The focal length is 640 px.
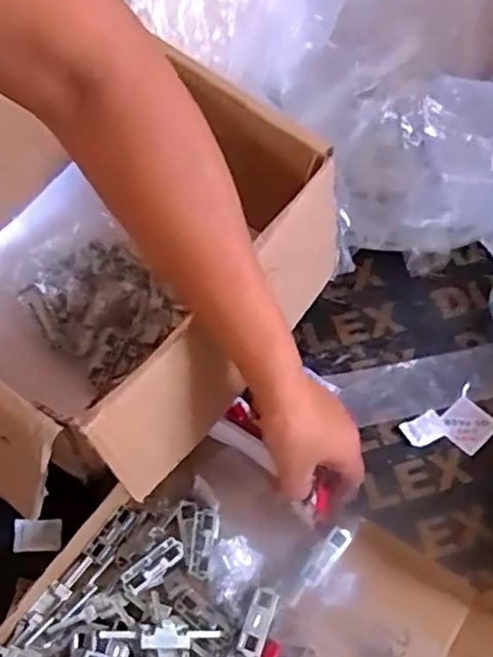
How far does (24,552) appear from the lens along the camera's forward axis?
50.0cm

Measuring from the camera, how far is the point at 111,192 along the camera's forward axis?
1.234 feet

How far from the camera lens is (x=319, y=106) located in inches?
26.82

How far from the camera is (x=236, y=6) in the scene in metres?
0.615

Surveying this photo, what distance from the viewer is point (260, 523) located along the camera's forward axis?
50.1 centimetres

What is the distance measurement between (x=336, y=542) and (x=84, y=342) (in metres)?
0.277

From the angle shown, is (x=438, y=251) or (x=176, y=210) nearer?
(x=176, y=210)

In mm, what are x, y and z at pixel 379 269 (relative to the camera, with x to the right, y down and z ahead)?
(131, -54, 662)

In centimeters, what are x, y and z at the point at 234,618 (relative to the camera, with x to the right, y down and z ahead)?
(-0.9, 22.6, 47.1)

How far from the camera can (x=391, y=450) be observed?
0.567m

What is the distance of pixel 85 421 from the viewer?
40.2 centimetres

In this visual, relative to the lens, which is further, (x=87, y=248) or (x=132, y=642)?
(x=87, y=248)

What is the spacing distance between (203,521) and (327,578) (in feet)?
0.356

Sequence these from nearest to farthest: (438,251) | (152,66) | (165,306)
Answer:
(152,66) < (165,306) < (438,251)

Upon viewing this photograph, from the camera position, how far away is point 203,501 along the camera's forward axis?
19.75 inches

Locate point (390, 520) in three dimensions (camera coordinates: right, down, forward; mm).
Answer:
(124, 165, 534)

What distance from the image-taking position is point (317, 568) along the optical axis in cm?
48.7

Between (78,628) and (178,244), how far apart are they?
298mm

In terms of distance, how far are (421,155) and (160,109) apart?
0.367 m

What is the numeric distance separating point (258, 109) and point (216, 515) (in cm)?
32.3

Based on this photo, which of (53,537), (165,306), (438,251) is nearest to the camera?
(53,537)

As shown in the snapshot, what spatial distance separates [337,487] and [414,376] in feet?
0.459

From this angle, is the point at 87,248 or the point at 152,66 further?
the point at 87,248
